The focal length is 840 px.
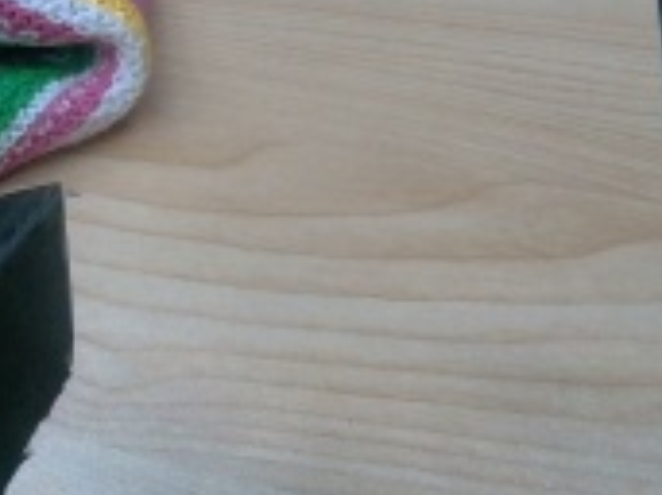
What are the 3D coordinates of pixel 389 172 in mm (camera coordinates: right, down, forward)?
(13, -18, 196)

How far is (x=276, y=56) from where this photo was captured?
229mm

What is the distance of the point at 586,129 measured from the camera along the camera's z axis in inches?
8.25

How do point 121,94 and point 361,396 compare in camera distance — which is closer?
point 361,396

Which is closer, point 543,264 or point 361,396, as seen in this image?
point 361,396

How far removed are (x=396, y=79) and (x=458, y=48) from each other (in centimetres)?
2.5

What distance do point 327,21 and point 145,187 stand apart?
8.6 centimetres

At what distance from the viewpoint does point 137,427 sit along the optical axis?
0.146m

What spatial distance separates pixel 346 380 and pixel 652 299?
0.213ft

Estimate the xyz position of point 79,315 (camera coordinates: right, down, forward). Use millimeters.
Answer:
(-48, 13, 162)

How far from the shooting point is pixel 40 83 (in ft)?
0.610

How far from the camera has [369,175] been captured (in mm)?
194

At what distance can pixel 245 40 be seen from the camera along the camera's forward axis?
23.4 centimetres

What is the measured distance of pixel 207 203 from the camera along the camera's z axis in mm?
186

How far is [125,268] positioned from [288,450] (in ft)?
0.176

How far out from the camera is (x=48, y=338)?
9.2cm

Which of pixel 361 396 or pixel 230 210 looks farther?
pixel 230 210

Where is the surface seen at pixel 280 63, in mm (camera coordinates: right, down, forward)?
(-14, -50, 226)

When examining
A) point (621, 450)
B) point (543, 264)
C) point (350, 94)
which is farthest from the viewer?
point (350, 94)

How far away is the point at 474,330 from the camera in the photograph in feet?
0.538

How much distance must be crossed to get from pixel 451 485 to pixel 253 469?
0.033 meters

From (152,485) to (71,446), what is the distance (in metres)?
0.016

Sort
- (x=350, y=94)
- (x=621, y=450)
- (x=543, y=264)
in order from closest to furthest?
(x=621, y=450)
(x=543, y=264)
(x=350, y=94)
